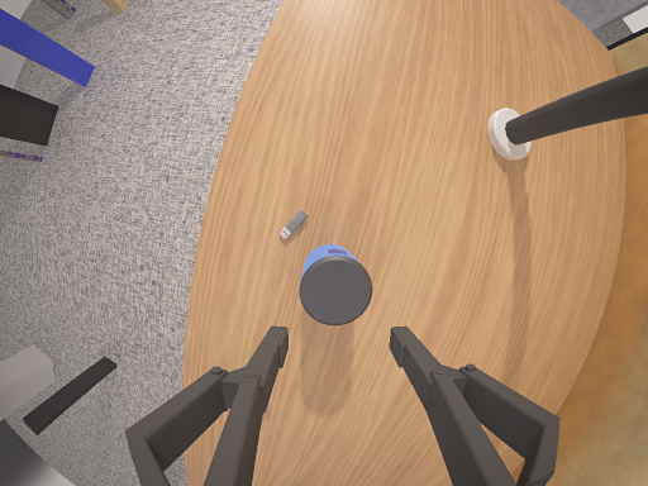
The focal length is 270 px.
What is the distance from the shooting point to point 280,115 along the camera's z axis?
343mm

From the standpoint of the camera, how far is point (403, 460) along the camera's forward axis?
0.415m

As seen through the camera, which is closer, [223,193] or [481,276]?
[223,193]

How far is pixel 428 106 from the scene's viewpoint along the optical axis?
1.139 feet

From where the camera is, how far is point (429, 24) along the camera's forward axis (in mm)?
330

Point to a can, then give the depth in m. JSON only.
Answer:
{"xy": [334, 286], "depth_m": 0.257}

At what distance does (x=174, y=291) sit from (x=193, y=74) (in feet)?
3.612

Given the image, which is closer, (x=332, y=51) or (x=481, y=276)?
(x=332, y=51)

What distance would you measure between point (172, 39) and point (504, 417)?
177.3 centimetres

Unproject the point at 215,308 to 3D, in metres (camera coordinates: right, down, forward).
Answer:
(-0.162, 0.098, 0.367)

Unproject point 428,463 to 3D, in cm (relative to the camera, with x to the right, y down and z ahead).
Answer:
(23.7, 50.1, 42.1)

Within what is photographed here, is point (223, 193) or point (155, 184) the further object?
point (155, 184)

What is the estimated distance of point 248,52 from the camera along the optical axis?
1.038m

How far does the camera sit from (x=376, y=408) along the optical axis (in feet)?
1.295

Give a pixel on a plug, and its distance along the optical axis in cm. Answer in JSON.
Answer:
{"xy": [294, 224], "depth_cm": 35.0}

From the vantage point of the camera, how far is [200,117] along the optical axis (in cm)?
106.6

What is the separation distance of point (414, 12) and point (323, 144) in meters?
0.322

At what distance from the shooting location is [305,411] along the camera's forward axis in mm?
391

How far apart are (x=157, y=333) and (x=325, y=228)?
129.9cm
